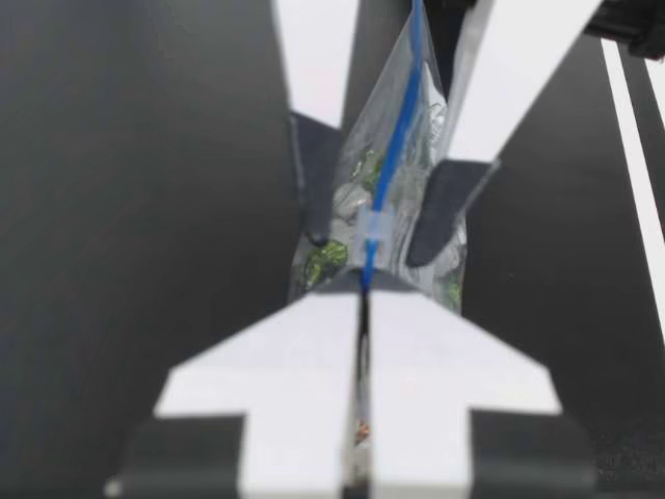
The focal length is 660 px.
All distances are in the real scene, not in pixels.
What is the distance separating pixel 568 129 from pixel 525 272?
0.403ft

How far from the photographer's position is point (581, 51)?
0.463 meters

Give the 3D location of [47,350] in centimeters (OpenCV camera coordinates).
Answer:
(-13.4, 4.6, 29.1)

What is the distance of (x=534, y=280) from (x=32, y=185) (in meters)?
0.269

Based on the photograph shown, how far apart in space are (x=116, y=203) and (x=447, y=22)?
0.894 feet

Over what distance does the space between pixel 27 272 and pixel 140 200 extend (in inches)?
2.64

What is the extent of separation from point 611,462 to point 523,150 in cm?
19.0

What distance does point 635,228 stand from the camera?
13.88 inches

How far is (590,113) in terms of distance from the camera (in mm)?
416

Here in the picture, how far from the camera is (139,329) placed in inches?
11.80

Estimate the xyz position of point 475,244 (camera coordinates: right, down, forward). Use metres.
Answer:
(0.063, -0.001, 0.340)

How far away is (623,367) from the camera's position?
295 millimetres

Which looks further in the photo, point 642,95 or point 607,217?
point 642,95

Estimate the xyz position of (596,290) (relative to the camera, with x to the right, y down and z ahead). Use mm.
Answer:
(119, 22, 324)

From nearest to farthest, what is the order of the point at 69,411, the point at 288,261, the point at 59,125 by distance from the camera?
the point at 69,411 < the point at 288,261 < the point at 59,125

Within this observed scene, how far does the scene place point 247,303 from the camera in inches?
12.26

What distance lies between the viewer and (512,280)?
326 millimetres

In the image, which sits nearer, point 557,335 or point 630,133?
point 557,335

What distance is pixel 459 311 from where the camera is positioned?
301mm

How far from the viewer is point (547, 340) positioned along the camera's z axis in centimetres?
30.3

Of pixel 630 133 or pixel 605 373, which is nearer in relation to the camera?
pixel 605 373

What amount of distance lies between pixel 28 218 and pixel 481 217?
9.30 inches

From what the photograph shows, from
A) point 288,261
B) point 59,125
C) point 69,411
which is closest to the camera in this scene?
point 69,411
